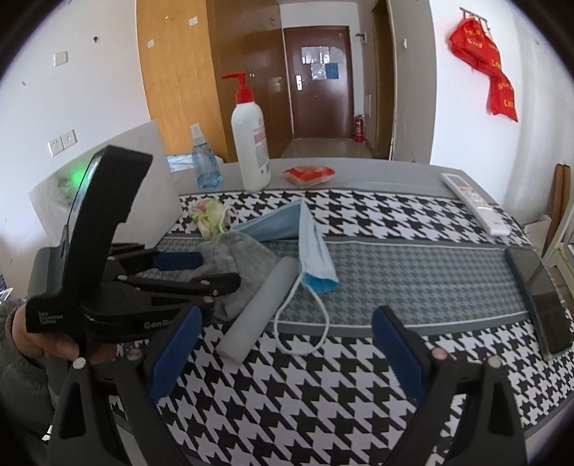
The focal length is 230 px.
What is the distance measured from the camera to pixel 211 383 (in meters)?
0.130

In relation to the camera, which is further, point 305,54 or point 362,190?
point 305,54

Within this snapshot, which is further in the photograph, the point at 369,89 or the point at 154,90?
the point at 369,89

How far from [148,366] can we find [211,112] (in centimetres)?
149.2

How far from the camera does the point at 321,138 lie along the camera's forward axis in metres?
3.545

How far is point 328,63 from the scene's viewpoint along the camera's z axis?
9.024 feet

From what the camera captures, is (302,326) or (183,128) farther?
(183,128)

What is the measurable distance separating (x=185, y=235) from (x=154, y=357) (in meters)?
0.246

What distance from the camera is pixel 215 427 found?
0.102 m

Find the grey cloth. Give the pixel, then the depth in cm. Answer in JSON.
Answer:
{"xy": [242, 252], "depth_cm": 21.3}

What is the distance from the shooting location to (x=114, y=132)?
3.201ft

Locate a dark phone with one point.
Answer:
(541, 300)

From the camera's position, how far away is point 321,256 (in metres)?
0.202

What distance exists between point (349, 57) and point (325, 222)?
3730mm

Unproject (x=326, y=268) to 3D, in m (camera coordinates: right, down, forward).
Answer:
(0.034, 0.031, 0.192)

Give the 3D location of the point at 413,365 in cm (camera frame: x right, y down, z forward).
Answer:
(4.7, 4.7, 6.1)

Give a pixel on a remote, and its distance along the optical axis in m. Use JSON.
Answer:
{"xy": [475, 203], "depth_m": 0.255}

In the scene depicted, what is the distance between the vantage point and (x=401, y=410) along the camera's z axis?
3.89 inches

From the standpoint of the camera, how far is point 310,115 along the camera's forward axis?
10.994 feet

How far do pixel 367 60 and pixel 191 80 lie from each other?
8.213 feet
